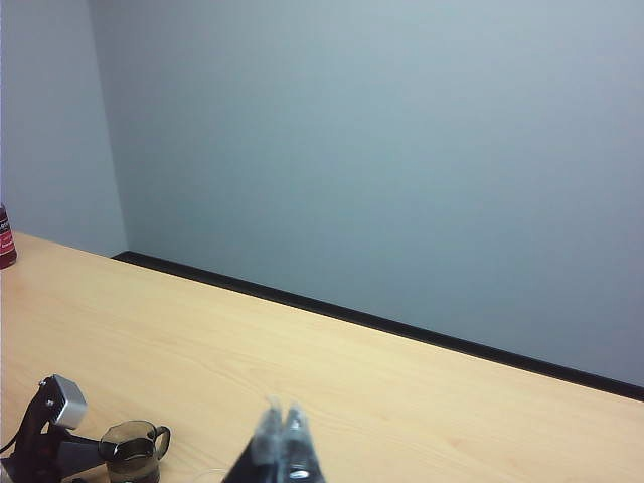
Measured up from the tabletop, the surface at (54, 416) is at 14 cm.
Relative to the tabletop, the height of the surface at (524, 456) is 0 cm.
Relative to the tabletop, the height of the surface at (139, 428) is 5 cm.
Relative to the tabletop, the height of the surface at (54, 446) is 6 cm.
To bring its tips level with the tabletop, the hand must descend 37 cm.
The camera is 43 cm above the tabletop.
